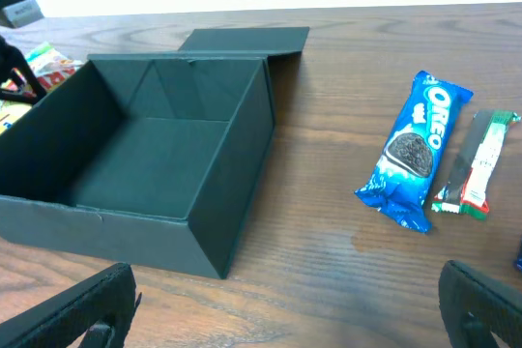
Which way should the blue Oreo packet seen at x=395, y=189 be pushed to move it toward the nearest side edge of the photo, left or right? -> right
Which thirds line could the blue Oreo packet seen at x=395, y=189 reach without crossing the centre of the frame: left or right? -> right
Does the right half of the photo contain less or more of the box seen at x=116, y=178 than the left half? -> less
